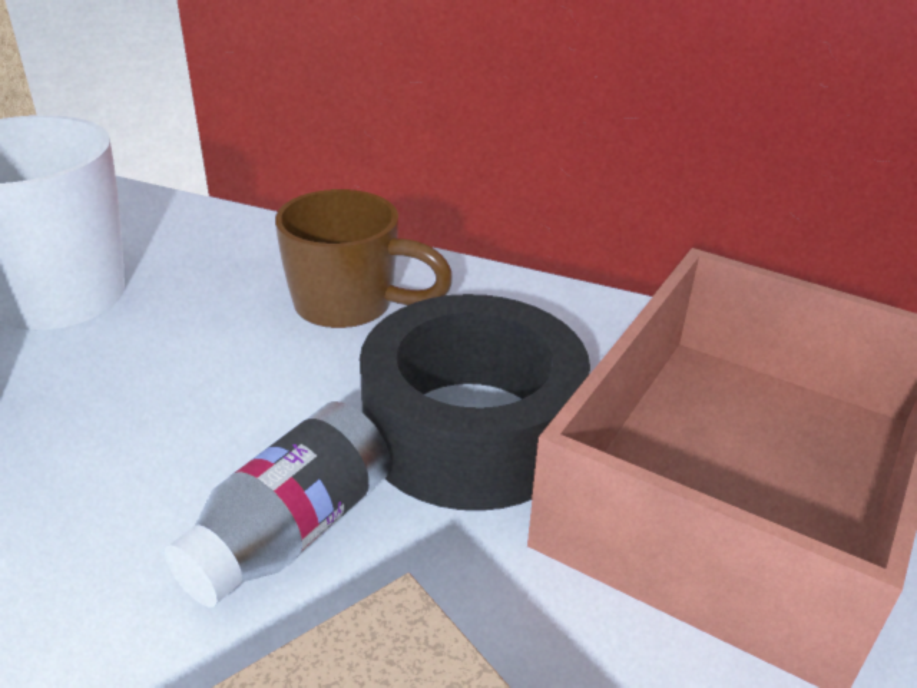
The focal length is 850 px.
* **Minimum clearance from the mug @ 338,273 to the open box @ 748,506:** 0.118 m
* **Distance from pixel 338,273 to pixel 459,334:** 0.084 m
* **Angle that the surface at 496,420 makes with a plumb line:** 90°
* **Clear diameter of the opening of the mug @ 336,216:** 0.065 m
